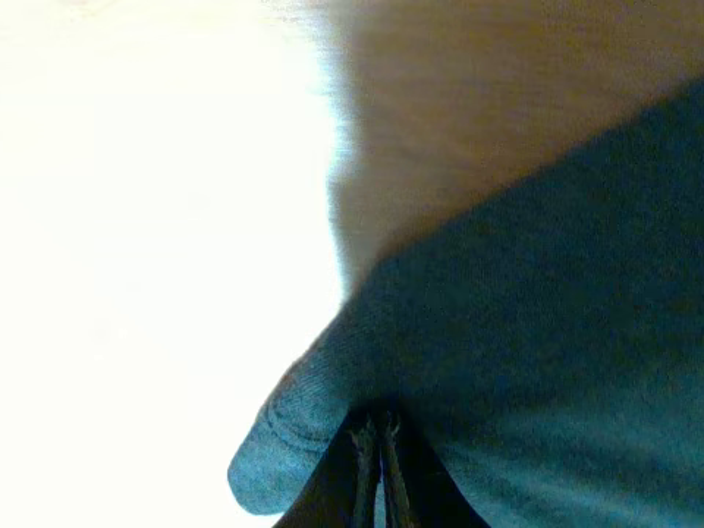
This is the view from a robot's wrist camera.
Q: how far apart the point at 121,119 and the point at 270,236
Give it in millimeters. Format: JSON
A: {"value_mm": 29}
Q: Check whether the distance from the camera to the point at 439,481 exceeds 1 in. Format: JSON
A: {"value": true}
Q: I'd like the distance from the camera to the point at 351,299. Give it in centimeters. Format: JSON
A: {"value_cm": 8.2}
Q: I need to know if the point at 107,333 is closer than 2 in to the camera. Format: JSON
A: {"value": false}
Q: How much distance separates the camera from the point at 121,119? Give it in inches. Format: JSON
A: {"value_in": 2.9}
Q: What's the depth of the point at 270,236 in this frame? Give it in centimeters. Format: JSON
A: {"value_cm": 7.9}
